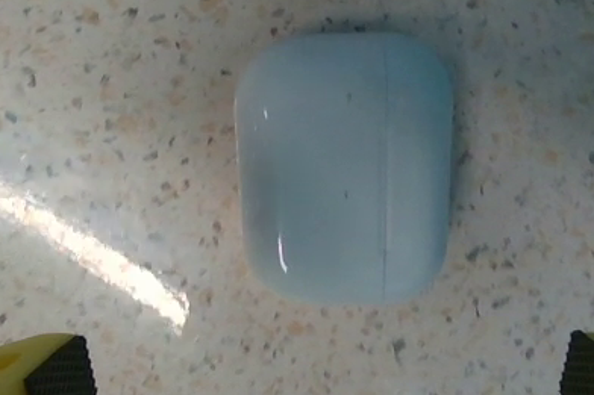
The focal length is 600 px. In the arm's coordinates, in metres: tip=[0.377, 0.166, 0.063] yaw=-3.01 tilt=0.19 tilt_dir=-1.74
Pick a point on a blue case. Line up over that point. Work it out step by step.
Blue case: at (344, 167)
Going straight down, the gripper lands at: (316, 265)
Offset right in the picture ~ 0.006 m
Offset up in the picture ~ 0.021 m
Picture right, in the arm's axes = (cos(yaw), sin(yaw)) = (cos(-3.01), sin(-3.01)) = (-0.991, -0.131)
Picture up, in the arm's axes = (-sin(yaw), cos(yaw)) = (0.131, -0.991)
Move = offset right * picture right + offset up * picture up = 0.006 * (-0.991, -0.131) + 0.021 * (0.131, -0.991) = (-0.003, -0.022) m
Goal = tip + move = (0.377, 0.166) + (-0.003, -0.022) = (0.374, 0.144) m
Length of the move = sqrt((-0.003)**2 + (-0.022)**2) = 0.022 m
Lined up already (within 0.02 m)? 0.022 >= 0.02, so no
